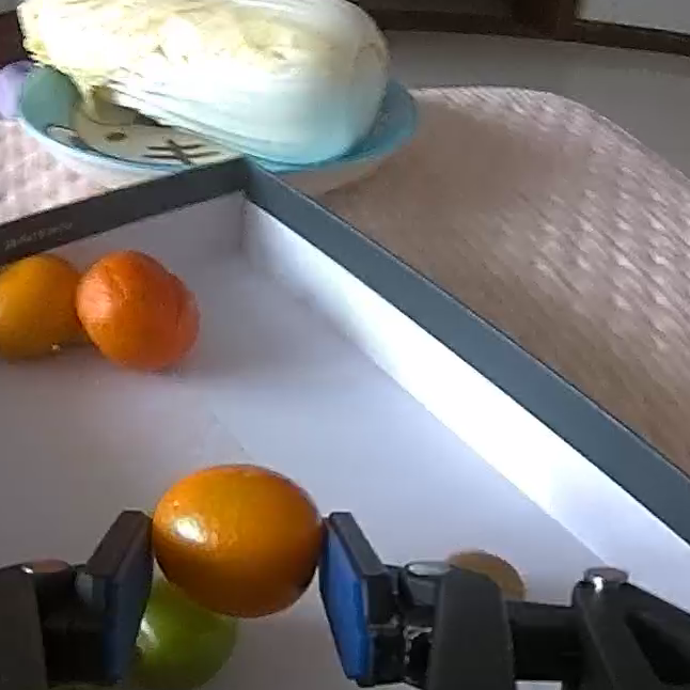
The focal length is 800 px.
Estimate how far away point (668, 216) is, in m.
0.384
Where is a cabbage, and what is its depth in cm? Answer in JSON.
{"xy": [219, 64], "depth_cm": 34.7}
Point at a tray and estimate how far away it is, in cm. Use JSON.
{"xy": [561, 401], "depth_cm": 21.1}
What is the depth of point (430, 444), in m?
0.246
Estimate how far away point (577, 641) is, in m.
0.088
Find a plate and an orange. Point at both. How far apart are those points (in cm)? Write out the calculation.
Plate: pixel (379, 134), depth ~ 37.3 cm
Orange: pixel (237, 539), depth ~ 13.7 cm
Gap across the image ~ 15.3 cm
Depth gap = 37.3 - 13.7 = 23.6 cm
Straight-line distance = sqrt(gap across the image**2 + depth gap**2) = sqrt(15.3**2 + 23.6**2) = 28.1 cm
